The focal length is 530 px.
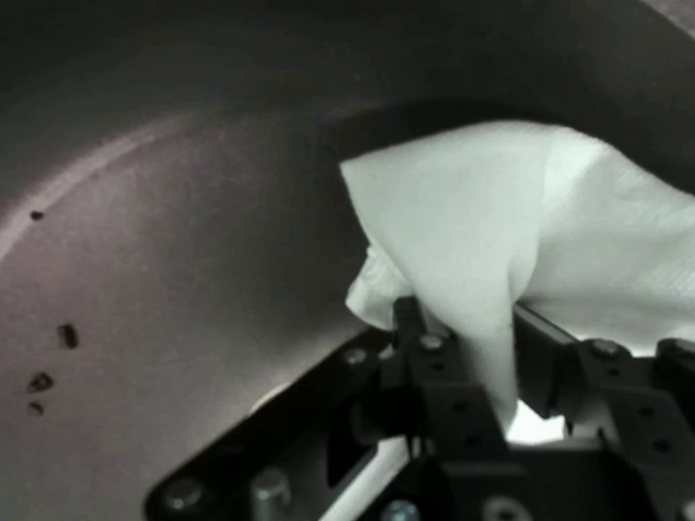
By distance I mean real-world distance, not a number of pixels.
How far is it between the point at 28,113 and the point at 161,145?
0.123 ft

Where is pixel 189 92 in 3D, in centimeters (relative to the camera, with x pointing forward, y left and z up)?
(16.5, 4.9, 5.2)

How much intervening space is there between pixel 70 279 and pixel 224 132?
7.1cm

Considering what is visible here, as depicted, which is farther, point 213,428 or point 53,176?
point 213,428

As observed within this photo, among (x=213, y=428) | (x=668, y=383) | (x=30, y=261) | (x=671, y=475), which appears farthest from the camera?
(x=213, y=428)

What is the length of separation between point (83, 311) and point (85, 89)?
0.237 ft

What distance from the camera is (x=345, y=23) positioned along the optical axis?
155 mm

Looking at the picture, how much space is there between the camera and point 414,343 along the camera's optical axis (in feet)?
0.422

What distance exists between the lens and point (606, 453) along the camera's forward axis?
9.0 cm

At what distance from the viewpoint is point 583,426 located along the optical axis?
3.73 inches

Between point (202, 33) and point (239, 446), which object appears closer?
point (239, 446)

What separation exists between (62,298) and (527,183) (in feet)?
0.503

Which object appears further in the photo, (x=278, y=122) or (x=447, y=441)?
(x=278, y=122)

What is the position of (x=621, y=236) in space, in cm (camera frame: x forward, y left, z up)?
(15.5, -8.1, 0.7)

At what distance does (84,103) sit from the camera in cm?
16.1

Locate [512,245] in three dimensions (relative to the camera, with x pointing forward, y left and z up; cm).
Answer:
(15.2, -4.8, 0.4)

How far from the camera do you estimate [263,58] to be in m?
0.161

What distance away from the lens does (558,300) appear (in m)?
0.164

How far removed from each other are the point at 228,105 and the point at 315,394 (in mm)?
103

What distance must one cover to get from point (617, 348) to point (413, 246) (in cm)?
6.0

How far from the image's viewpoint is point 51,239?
0.174m

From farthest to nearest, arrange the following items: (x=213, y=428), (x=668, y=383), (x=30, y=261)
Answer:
(x=213, y=428), (x=30, y=261), (x=668, y=383)

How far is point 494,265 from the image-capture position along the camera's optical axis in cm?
14.9
